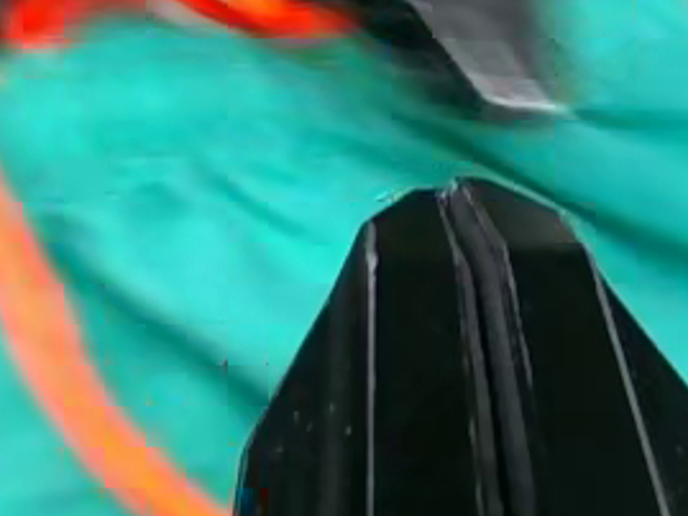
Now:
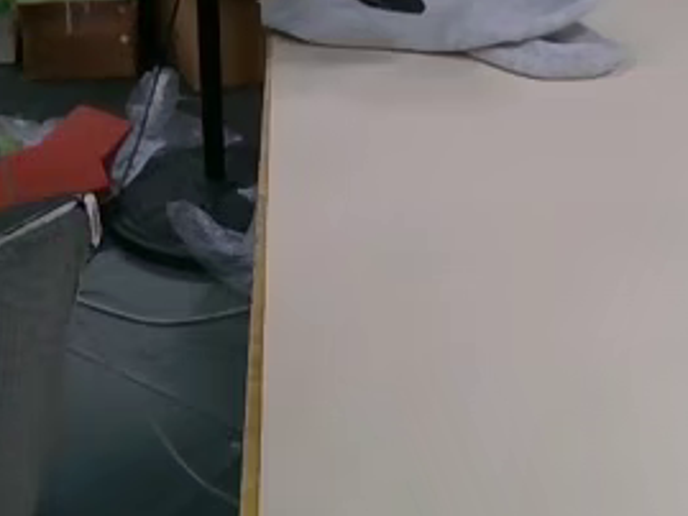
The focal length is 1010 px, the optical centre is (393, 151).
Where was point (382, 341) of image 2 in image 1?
hidden
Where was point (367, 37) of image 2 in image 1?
out of view
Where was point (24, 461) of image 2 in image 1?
on the gripper
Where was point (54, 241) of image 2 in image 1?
on the gripper
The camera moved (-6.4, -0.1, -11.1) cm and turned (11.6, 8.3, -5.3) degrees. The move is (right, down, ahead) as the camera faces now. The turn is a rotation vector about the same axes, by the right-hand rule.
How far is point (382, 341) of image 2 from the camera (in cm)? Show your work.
Same point in image 1: hidden, so can't triangulate
Depth by eye ≈ 30.5 cm
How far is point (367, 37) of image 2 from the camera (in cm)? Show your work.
Same point in image 1: out of view, so can't triangulate
Depth by eye ≈ 51.7 cm
